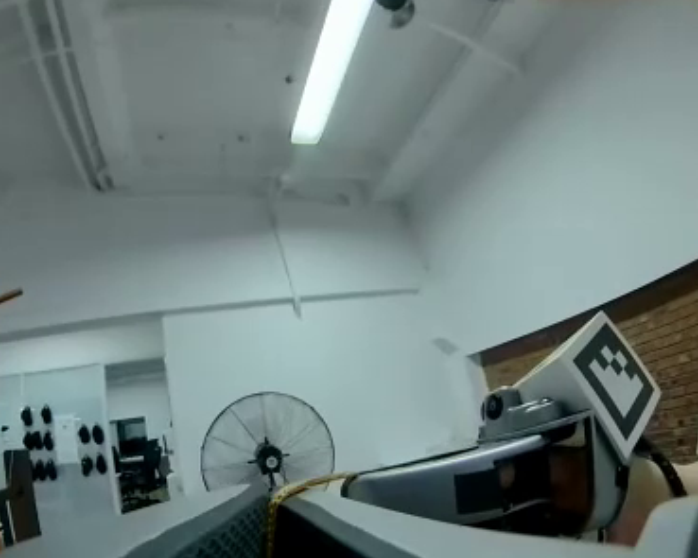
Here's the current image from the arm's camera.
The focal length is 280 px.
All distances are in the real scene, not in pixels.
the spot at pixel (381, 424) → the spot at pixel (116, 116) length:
3.1 metres.
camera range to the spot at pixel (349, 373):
2.2 metres.
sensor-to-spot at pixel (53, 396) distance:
2.2 metres.
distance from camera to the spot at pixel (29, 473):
0.8 metres.
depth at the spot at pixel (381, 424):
2.1 metres.
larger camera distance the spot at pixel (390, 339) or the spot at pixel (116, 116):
The spot at pixel (390, 339).
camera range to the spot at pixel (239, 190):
2.5 metres.
